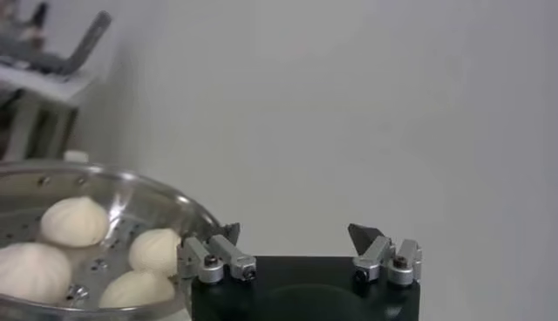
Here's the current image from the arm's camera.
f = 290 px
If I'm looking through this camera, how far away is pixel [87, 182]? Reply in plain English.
Its depth is about 44.3 cm.

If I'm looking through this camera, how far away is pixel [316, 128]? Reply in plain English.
Its depth is about 54.4 cm.

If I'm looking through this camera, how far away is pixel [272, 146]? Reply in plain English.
Its depth is about 61.0 cm.

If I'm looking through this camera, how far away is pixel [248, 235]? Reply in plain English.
Its depth is about 62.7 cm.

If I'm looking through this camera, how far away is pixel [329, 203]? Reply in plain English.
Its depth is about 50.6 cm.

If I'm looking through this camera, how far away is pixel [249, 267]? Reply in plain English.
Its depth is about 14.5 cm.

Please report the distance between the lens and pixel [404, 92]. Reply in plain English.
Somewhere near 47.5 cm.

